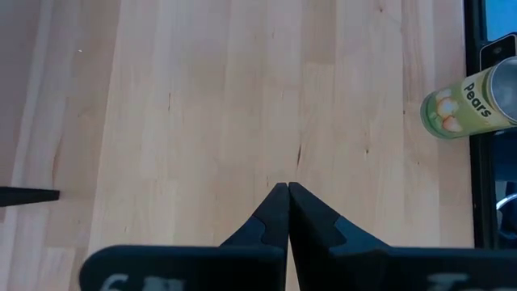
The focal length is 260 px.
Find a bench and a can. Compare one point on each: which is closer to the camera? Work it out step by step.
Bench: at (242, 97), depth ≈ 33.1 cm
Can: at (471, 103), depth ≈ 27.3 cm
Compare the depths: 27.3 < 33.1
Closer to the camera: can
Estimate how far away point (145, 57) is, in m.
0.33
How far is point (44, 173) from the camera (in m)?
0.30
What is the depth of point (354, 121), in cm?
33.8
